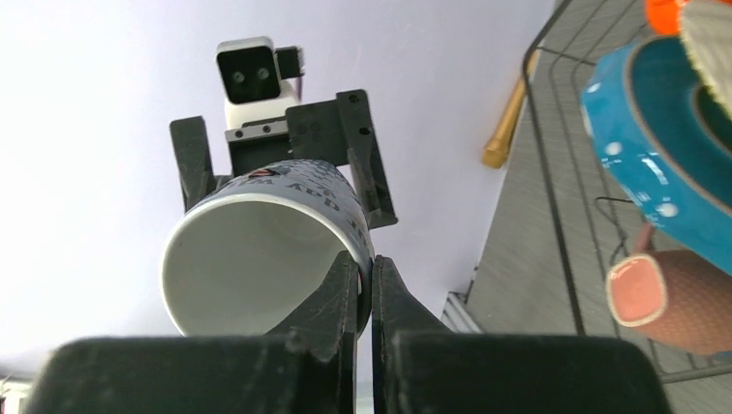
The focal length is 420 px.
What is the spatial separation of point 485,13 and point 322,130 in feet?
1.938

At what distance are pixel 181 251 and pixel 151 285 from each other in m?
0.753

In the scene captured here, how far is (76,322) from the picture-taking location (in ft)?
2.600

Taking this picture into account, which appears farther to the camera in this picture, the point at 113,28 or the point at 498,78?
the point at 498,78

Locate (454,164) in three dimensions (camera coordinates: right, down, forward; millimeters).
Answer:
(174, -82, 819)

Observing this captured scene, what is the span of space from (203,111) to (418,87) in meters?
0.382

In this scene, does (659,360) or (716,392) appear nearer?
(716,392)

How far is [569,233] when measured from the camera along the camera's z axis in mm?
555

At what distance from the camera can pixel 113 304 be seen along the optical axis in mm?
792

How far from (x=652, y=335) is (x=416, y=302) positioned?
27.6 centimetres

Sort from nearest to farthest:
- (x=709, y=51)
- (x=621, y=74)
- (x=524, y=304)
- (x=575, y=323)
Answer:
(x=709, y=51) < (x=621, y=74) < (x=575, y=323) < (x=524, y=304)

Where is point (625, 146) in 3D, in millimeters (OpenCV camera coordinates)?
(151, -35, 238)

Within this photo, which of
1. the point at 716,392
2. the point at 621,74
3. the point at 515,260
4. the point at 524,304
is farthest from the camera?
the point at 515,260

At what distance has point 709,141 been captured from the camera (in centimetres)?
23.8

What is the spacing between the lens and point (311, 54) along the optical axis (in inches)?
28.62

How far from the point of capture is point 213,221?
5.79 inches

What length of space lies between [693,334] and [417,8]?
2.122ft

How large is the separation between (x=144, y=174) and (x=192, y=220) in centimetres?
69.9

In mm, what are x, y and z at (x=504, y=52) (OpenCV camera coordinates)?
(259, -288, 775)

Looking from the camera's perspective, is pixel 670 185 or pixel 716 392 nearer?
pixel 670 185

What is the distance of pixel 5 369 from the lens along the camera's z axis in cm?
79.7

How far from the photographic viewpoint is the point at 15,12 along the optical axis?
2.115 ft

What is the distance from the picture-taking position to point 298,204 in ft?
0.407
